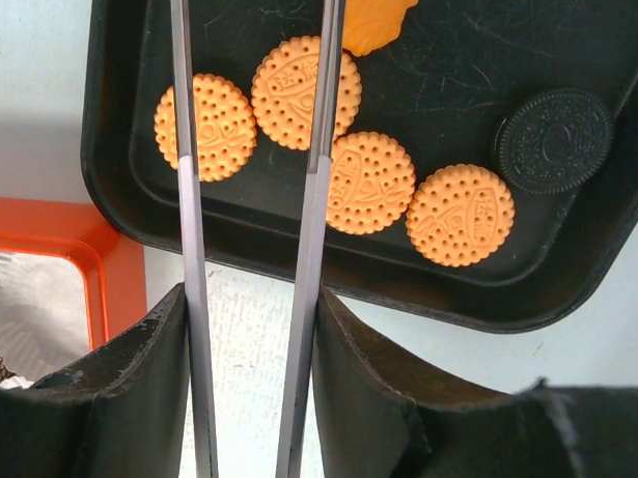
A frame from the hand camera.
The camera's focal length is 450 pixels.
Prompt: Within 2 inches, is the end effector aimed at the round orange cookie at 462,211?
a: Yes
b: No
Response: b: No

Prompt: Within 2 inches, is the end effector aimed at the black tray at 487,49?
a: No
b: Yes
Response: a: No

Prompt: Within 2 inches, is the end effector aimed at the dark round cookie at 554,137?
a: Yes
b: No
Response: b: No

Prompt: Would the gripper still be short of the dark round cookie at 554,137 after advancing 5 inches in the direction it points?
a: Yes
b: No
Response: b: No

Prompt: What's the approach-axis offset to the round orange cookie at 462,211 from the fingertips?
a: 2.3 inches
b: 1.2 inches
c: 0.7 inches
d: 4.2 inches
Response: a: 2.3 inches

